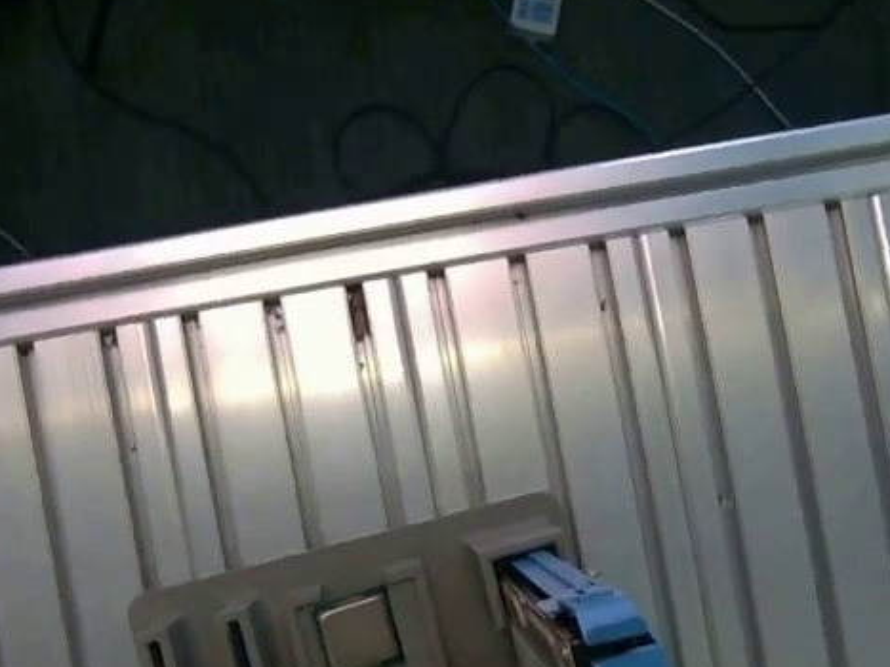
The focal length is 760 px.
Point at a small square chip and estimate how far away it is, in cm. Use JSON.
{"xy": [355, 633], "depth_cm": 34.1}
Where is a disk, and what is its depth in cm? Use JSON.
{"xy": [572, 633], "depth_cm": 21.0}
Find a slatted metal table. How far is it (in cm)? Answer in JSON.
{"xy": [713, 395], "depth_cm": 36.8}
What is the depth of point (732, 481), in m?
0.366
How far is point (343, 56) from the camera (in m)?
1.205
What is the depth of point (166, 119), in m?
1.199
